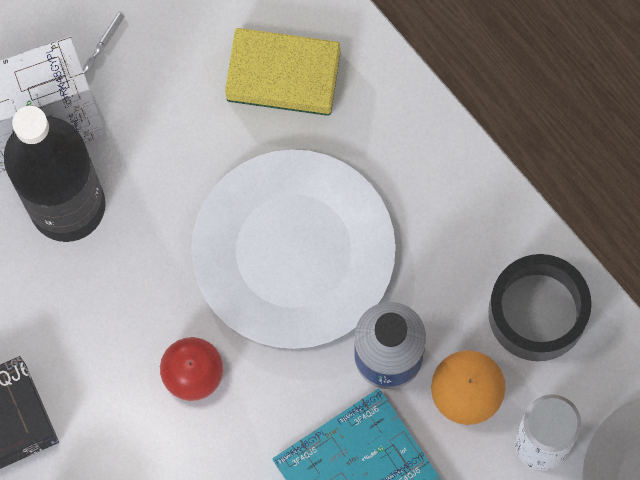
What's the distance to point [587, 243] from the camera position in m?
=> 3.16 m
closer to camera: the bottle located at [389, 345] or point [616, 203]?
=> The bottle located at [389, 345]
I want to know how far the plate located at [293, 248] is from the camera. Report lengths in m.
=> 2.48 m
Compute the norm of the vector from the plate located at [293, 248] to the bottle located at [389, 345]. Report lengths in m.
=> 0.20 m
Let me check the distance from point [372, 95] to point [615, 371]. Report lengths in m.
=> 0.36 m
